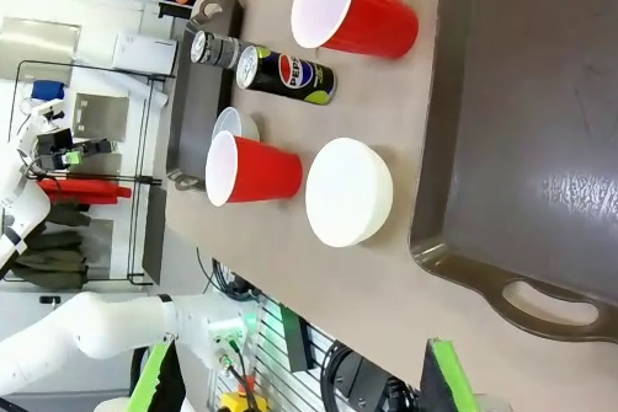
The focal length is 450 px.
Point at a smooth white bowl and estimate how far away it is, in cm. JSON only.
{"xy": [349, 183], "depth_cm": 44.6}
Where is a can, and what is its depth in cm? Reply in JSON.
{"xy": [266, 71], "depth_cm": 48.1}
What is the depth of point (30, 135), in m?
0.84
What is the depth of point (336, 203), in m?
0.46
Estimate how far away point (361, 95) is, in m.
0.50
